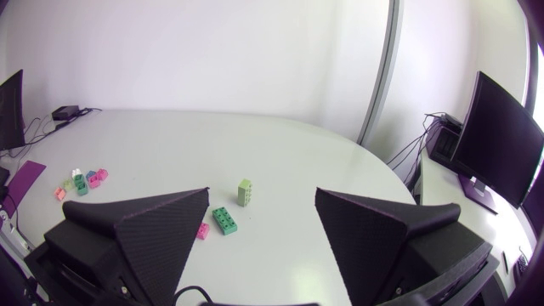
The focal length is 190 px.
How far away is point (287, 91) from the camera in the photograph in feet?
2.981

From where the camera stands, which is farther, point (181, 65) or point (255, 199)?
point (181, 65)

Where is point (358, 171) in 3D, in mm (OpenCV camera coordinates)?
(332, 100, 628)

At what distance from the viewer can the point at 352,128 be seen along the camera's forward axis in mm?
1032

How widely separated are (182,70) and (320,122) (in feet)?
2.457

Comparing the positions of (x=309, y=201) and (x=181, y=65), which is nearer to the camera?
(x=309, y=201)

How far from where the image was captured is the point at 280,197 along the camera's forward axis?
491mm

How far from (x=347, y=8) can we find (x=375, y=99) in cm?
45.7

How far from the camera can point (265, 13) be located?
70.9 cm

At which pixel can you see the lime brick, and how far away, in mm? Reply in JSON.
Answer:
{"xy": [245, 193], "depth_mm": 424}

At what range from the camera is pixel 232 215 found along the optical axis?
1.386 feet

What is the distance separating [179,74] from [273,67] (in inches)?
17.57

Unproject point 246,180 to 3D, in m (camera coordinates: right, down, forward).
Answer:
(-0.043, 0.087, 0.441)

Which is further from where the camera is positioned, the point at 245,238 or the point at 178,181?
the point at 178,181

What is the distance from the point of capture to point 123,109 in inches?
34.54

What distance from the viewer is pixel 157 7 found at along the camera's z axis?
24.80 inches

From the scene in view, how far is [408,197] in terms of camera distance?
0.515 metres

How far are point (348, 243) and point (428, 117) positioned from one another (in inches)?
58.28
